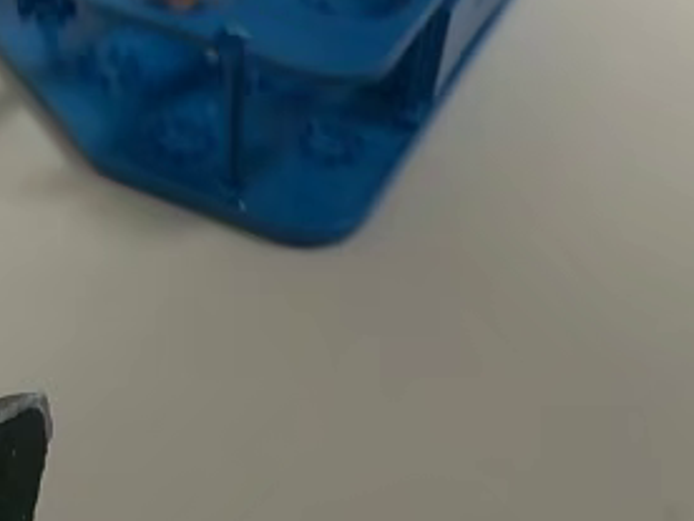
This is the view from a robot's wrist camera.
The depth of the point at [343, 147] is 0.250 m.
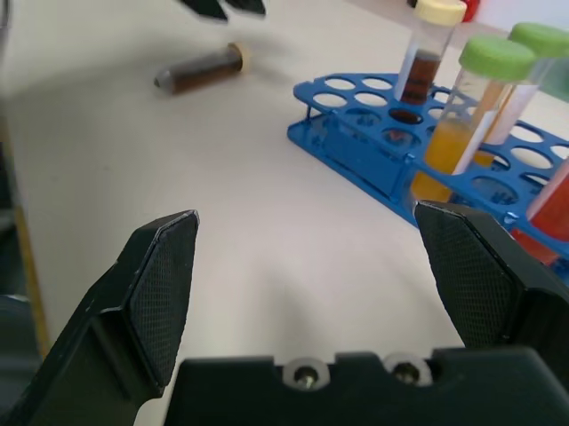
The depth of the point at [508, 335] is 0.064 m.
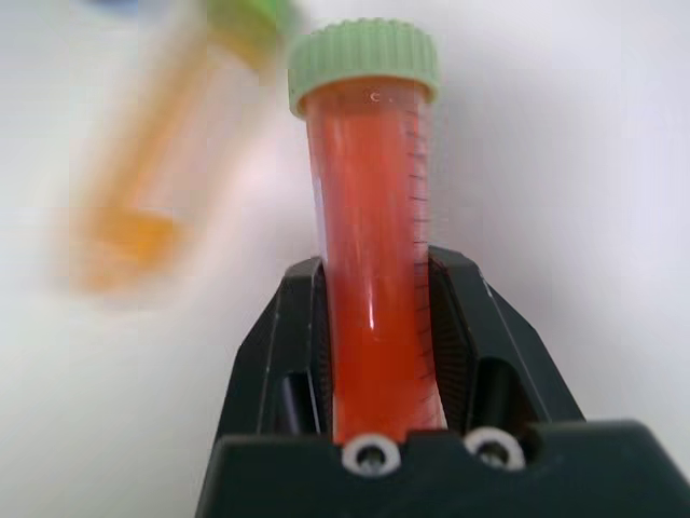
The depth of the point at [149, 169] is 0.135 m.
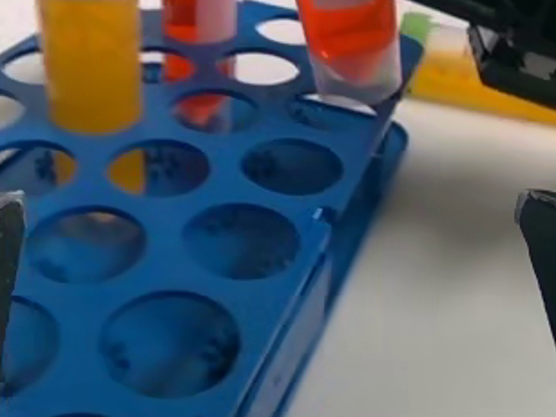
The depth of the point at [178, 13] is 0.258 m.
